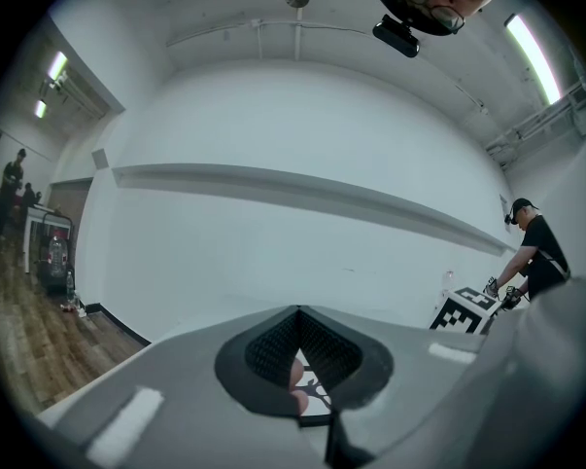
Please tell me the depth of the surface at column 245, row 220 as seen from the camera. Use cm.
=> 87.5 cm
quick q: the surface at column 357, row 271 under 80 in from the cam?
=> Yes
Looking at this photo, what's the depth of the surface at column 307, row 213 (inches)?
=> 35.2 in
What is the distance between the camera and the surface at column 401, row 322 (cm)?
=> 80.6 cm
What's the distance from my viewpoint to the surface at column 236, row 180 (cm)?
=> 90.7 cm
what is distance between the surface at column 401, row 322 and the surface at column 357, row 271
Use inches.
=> 21.5 in
